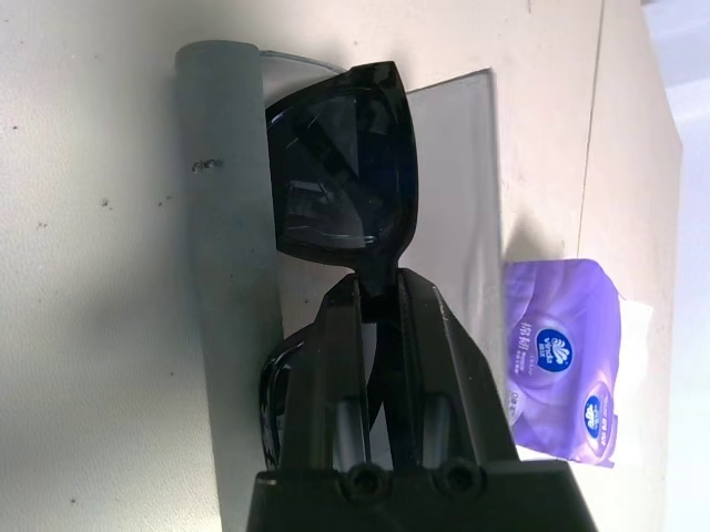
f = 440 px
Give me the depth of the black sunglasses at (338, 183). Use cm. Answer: 12.9 centimeters
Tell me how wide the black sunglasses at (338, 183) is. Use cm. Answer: 4.4 centimeters
